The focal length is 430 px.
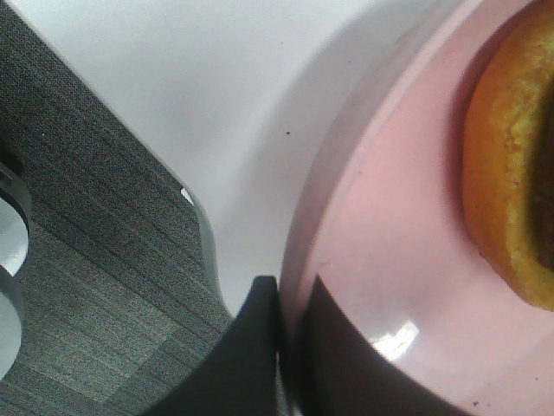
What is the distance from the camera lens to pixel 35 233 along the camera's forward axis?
79.9 cm

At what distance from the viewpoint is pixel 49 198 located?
2.593 feet

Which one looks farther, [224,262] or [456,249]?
[224,262]

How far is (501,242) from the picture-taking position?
0.410ft

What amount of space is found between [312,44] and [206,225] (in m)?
0.083

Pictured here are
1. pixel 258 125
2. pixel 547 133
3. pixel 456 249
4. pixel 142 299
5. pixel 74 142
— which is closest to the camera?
pixel 547 133

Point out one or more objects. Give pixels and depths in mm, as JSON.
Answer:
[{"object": "pink plate", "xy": [390, 259], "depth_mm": 131}]

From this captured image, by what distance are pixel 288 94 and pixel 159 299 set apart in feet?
2.859

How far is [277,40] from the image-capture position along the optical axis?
0.162 meters

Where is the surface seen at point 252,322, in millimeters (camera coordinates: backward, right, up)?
(-88, -5, -27)

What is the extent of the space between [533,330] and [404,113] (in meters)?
0.101

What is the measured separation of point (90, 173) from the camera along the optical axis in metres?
0.806

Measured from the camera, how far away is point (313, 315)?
0.094 m

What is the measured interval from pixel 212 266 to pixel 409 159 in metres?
0.101

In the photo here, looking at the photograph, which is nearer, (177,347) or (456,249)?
(456,249)

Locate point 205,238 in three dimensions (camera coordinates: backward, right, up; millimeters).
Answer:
(-184, -30, -20)

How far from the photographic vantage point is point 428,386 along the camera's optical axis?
0.487 feet

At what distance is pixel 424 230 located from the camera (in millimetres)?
134
